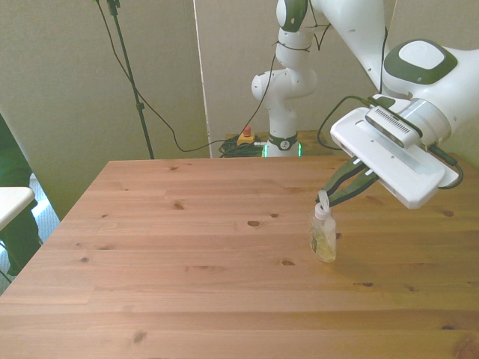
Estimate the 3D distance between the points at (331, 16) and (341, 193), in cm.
42.0
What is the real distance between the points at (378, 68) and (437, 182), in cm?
33.2
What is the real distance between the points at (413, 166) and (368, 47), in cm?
33.5
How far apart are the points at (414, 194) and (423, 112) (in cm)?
13.0
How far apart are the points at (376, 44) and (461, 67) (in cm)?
22.8
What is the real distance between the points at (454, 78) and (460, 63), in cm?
3.2
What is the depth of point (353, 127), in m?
0.522
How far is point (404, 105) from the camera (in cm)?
47.2
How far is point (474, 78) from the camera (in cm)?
43.6
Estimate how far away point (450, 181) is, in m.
0.424
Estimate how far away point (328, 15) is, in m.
0.663
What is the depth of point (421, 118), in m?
0.446
